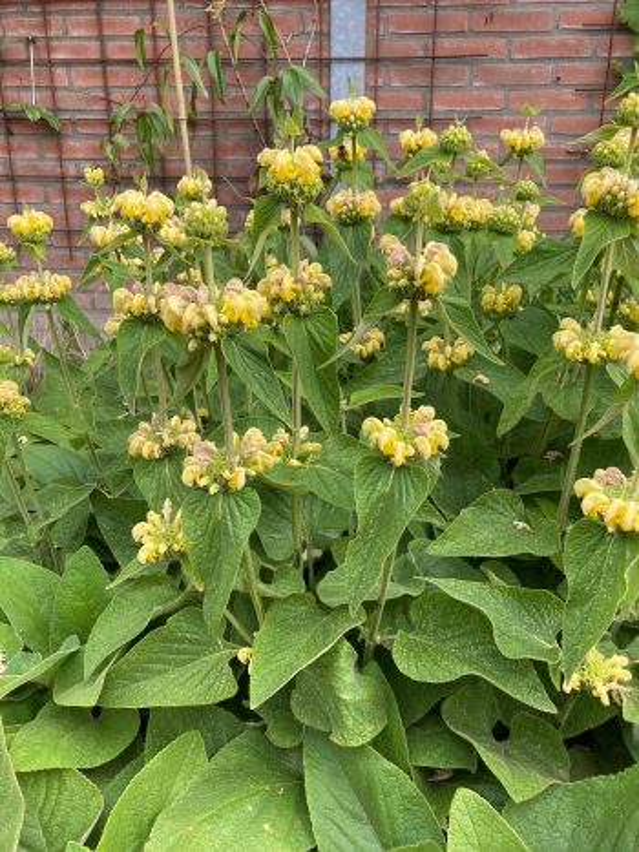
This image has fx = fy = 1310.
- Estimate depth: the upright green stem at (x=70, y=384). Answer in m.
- 1.9 m.
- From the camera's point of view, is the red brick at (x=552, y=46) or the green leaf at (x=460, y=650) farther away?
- The red brick.
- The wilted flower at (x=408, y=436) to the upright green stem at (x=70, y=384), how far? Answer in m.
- 0.7 m.
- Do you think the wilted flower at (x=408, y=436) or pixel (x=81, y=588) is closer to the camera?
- The wilted flower at (x=408, y=436).
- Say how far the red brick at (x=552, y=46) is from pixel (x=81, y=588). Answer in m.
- 2.2 m.
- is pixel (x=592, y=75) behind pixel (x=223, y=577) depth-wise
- Yes.
